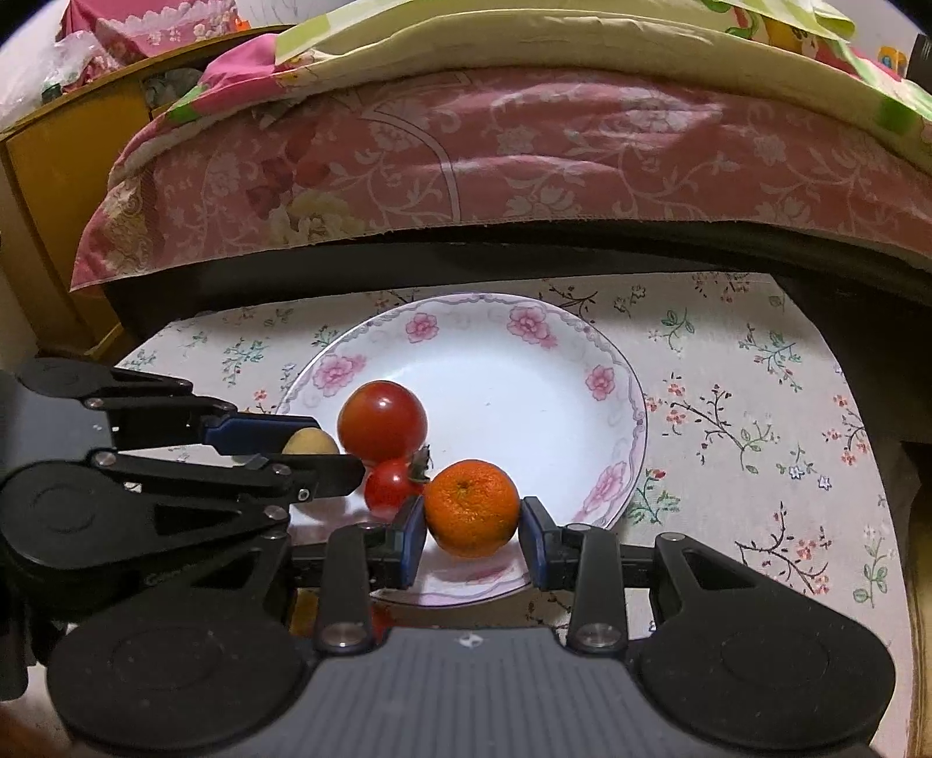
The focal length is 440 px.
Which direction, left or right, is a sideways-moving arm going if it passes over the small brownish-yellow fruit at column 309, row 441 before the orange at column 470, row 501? right
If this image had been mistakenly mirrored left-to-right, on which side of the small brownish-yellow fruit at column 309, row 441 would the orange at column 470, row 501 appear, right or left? left
